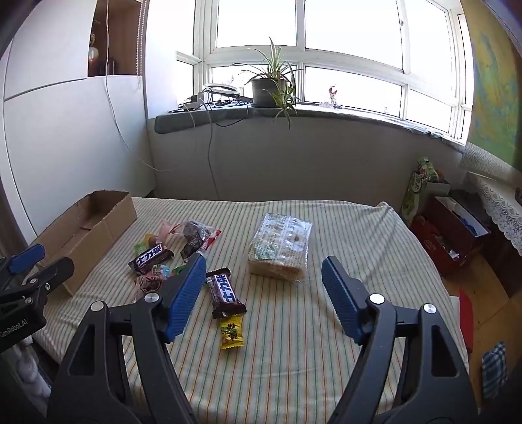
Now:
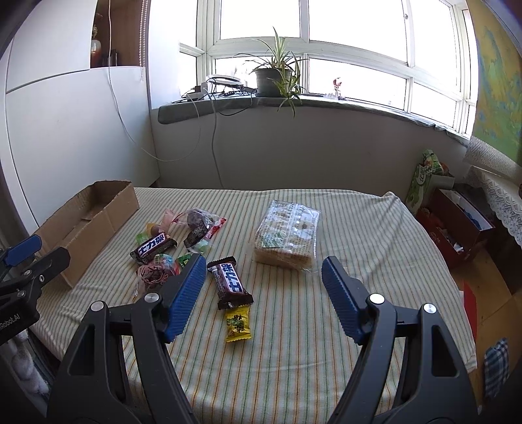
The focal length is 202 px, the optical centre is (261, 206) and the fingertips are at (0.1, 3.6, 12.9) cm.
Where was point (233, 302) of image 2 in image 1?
[227, 312]
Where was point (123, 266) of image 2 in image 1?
[122, 276]
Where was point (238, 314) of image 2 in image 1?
[232, 323]
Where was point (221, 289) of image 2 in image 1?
[216, 299]
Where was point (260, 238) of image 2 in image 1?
[253, 251]
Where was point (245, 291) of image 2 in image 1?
[238, 301]
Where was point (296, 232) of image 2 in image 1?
[288, 244]
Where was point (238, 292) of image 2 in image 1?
[232, 302]
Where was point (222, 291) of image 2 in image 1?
[217, 301]
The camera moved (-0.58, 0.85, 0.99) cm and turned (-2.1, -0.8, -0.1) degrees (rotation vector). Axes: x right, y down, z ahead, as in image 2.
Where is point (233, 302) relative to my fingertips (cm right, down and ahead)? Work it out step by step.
In image 1: (227, 312)
Lens distortion: too large to triangulate
Depth: about 20.6 cm
Right of the camera: about -3.1 cm
Down from the camera: about 10.8 cm
From the fingertips = (right, down, depth) - fingertips = (-3.1, 10.8, 20.6) - (0.1, 3.6, 12.9) = (-3.2, 7.2, 7.7) cm
Would the fingertips close on that exact spot? no
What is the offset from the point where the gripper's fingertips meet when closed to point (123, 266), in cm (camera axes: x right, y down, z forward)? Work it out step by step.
In image 1: (122, 276)
Lens distortion: too large to triangulate
Depth: about 24.9 cm
Right of the camera: about -21.4 cm
Down from the camera: about 9.4 cm
From the fingertips = (right, down, depth) - fingertips = (-21.4, 9.4, 24.9) - (0.1, 3.6, 12.9) = (-21.5, 5.8, 12.0) cm
Would the fingertips close on that exact spot? no
